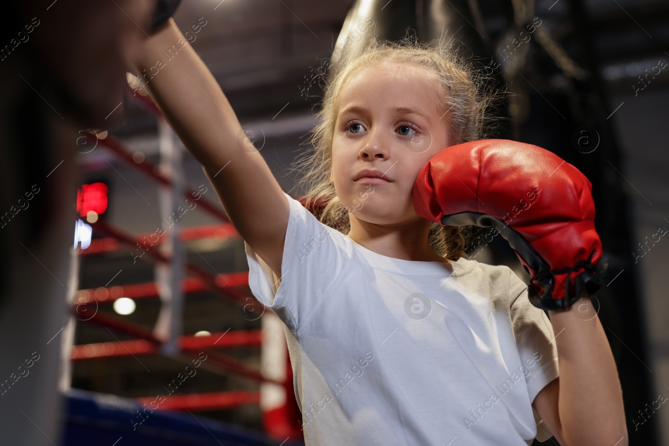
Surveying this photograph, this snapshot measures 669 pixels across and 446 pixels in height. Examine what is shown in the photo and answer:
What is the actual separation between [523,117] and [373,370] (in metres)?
1.59

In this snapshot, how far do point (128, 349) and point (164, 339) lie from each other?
0.49m

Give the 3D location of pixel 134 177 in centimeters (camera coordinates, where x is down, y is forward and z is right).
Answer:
(-43, 521, -190)

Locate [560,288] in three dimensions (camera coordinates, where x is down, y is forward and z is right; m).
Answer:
(0.08, 0.71, 0.29)

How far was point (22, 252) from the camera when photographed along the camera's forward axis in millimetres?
276

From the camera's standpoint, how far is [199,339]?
274 centimetres

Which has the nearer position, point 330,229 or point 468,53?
point 330,229

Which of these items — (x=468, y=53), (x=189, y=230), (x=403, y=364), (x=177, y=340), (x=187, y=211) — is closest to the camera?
(x=403, y=364)

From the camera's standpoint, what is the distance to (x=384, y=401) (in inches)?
28.2

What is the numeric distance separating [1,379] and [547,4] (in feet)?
11.8

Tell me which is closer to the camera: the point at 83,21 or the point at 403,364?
the point at 83,21

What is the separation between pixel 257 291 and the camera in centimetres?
73

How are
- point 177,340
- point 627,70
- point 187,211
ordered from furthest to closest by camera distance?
1. point 187,211
2. point 627,70
3. point 177,340

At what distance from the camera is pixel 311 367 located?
76 centimetres

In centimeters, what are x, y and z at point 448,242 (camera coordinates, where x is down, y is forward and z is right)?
(4, 107, 22)

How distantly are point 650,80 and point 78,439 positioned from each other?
3.95 meters

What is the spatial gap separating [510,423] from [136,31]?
67cm

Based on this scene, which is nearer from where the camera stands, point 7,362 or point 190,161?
point 7,362

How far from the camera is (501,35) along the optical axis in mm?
3539

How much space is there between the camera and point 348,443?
0.71 metres

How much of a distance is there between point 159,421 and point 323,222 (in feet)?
2.33

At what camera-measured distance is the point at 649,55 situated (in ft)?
11.3

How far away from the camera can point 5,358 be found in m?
0.27
